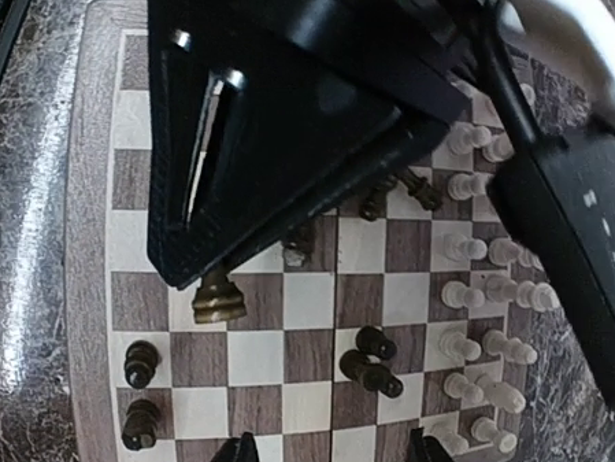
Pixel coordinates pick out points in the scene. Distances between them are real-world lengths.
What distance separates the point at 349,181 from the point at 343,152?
0.02m

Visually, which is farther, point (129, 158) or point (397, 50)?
point (129, 158)

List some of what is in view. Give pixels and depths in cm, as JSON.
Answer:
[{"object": "chessboard", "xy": [97, 165], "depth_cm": 21.9}]

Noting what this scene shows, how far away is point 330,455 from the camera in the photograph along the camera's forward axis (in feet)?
0.83

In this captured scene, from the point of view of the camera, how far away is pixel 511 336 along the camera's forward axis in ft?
0.94

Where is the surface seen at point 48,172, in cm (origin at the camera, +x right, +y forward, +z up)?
(-14.5, 23.4, 3.2)

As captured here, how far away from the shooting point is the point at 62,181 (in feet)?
0.78

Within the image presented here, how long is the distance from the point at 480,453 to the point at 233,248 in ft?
0.84

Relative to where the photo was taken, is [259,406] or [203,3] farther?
[259,406]

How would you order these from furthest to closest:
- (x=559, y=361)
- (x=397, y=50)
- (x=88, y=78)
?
(x=559, y=361) > (x=88, y=78) > (x=397, y=50)

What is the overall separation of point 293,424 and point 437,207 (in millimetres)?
148

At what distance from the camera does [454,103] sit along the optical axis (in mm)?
107

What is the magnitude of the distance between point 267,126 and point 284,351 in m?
0.17

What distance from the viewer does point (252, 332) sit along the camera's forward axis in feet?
0.79

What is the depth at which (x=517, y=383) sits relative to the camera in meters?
0.29

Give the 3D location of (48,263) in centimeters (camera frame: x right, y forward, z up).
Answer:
(-14.4, 23.5, -1.9)

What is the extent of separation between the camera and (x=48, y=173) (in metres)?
0.23

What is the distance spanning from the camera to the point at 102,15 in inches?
8.50
